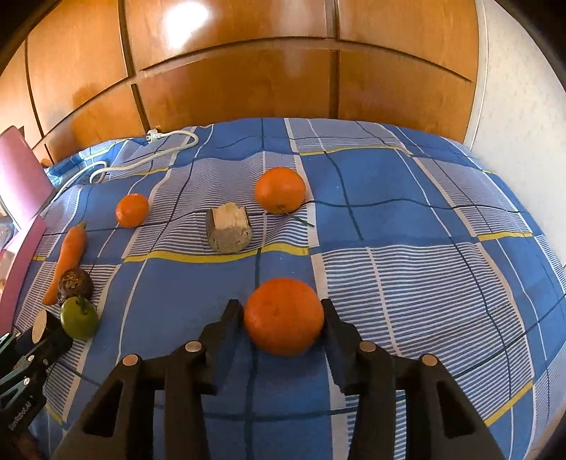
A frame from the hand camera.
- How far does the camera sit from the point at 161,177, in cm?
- Depth: 24.0 centimetres.
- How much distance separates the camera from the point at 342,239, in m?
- 0.158 metres from the camera.
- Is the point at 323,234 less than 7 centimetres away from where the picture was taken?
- no
